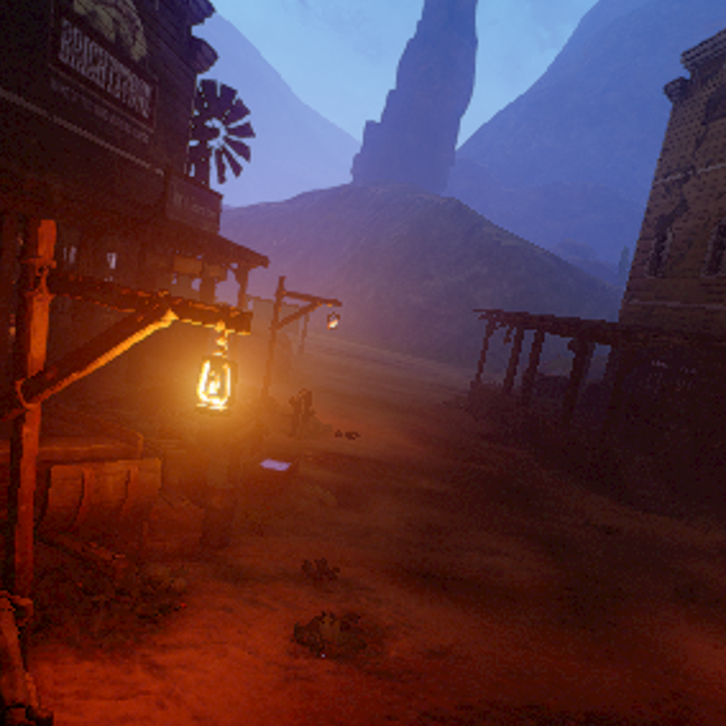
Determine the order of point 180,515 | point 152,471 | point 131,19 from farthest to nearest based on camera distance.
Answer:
point 131,19, point 180,515, point 152,471

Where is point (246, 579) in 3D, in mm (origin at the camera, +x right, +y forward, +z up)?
(-1311, 9151, -2494)

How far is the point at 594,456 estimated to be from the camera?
1929cm

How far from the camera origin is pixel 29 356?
603 centimetres

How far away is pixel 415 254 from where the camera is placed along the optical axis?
70965 millimetres

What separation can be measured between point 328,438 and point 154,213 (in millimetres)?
6495

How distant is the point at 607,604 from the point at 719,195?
681 inches

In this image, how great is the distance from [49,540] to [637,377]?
22.6m

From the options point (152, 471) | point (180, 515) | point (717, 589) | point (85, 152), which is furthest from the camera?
point (85, 152)

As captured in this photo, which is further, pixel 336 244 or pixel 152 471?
pixel 336 244

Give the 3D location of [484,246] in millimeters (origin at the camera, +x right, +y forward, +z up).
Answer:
(10023, 68201, 8787)

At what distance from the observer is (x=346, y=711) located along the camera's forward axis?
6.45 metres

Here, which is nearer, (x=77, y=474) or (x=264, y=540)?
(x=77, y=474)

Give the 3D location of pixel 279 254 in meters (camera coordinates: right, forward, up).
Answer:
(-7.61, 82.74, 9.58)

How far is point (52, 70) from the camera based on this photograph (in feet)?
47.8

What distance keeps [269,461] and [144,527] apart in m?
6.01

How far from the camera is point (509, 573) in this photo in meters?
11.1

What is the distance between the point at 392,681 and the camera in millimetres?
7162

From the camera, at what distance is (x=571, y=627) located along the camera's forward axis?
937 centimetres

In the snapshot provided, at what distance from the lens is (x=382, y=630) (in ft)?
27.2

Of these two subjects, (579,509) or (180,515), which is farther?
(579,509)

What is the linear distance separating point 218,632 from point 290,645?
69 cm

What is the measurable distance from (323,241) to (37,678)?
77423 mm
